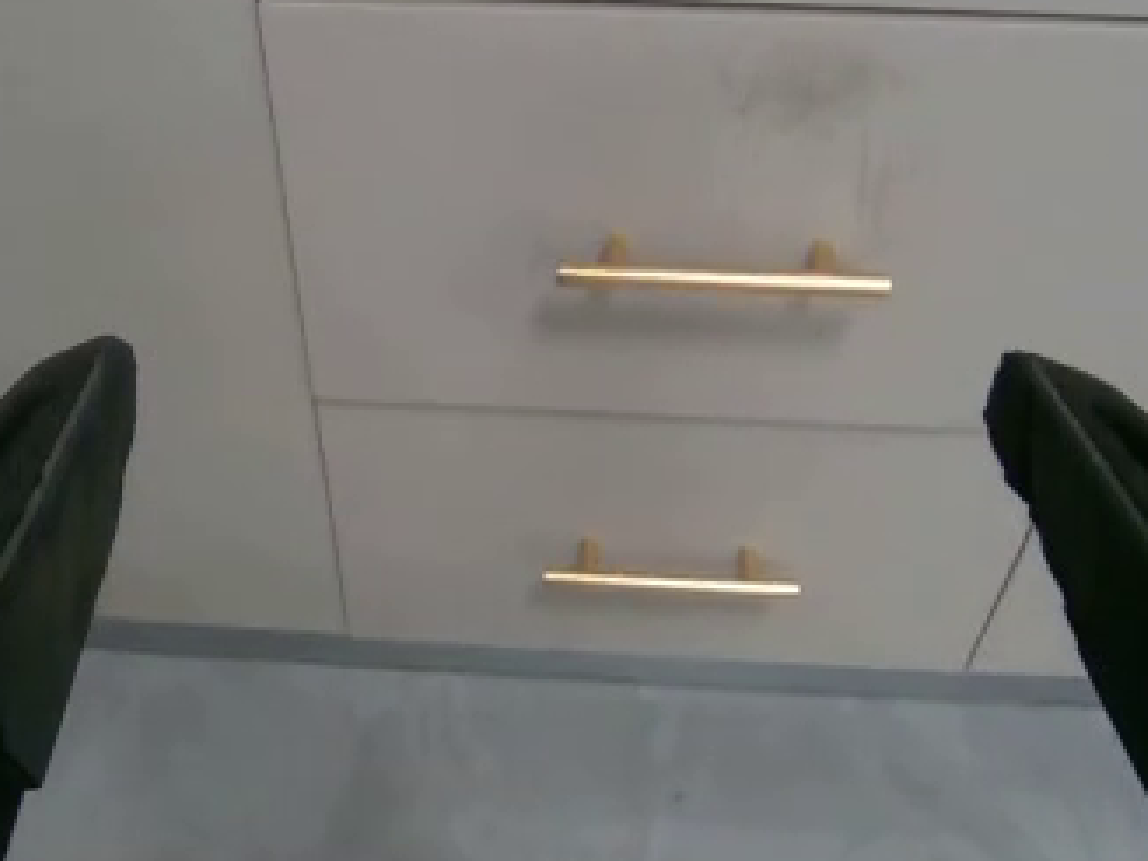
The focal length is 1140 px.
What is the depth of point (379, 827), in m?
0.757
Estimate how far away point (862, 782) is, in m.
0.767
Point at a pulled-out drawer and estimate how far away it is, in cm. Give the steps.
Location: (869, 516)
Endpoints: (339, 521), (1013, 555)
Span in pixels = sqrt((1013 - 339)^2 + (555 - 521)^2) = 675 px
Actual span: about 38.2 cm
Distance = focal length * actual span / span in pixels = 1140 * 38.2 / 675 = 64.5 cm
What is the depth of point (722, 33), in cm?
44.4
